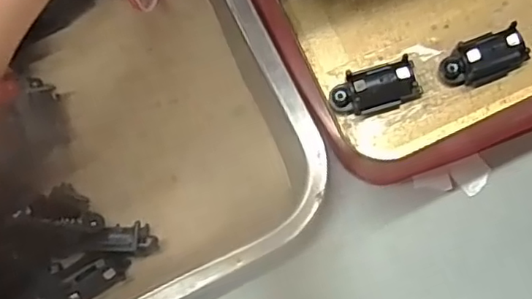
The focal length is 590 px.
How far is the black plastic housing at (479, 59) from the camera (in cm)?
24.0
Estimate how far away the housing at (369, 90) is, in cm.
23.5
